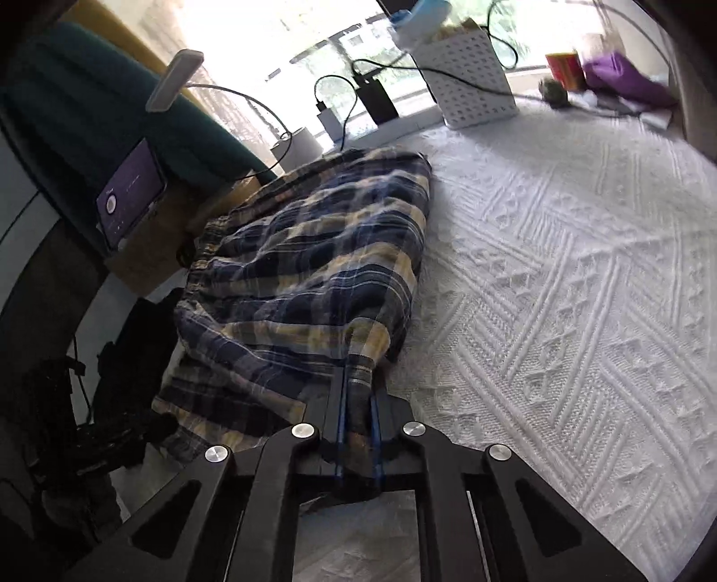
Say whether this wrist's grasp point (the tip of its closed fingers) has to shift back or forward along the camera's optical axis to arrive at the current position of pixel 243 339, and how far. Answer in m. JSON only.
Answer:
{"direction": "forward", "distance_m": 0.031}

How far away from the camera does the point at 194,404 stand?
0.188 metres

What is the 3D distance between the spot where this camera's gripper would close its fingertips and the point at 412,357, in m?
0.030

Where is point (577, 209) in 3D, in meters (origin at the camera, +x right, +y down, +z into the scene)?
(0.138, -0.061, 0.122)

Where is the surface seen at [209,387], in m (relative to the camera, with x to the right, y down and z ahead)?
(-0.114, 0.062, 0.188)

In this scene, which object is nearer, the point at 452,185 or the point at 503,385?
the point at 503,385

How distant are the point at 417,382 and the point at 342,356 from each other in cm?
3.8

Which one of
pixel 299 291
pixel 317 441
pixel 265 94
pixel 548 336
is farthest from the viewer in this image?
pixel 265 94

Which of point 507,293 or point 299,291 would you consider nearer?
point 507,293

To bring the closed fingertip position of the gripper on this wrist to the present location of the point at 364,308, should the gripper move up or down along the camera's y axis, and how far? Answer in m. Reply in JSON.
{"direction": "up", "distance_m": 0.037}

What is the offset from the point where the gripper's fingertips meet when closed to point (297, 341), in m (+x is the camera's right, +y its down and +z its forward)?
(-0.030, -0.020, 0.007)

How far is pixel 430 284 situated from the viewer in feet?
0.508

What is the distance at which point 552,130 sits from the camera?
0.573ft

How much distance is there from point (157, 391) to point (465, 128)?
18.87 inches

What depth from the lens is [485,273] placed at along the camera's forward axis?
0.453ft

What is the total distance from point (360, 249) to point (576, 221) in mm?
132

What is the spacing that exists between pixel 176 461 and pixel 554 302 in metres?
0.271

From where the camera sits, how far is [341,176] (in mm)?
217

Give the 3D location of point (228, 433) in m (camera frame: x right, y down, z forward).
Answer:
(-0.083, 0.082, 0.155)

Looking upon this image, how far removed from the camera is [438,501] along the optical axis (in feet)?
0.161

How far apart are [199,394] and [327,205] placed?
17.9cm

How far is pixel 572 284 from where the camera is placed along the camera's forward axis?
10.4 cm

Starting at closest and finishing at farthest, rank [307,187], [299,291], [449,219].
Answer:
[299,291] < [449,219] < [307,187]

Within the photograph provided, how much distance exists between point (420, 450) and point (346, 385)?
39 millimetres

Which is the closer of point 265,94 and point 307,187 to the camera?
point 307,187

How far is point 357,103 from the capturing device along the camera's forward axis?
0.337 meters

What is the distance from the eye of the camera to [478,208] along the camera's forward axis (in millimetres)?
170
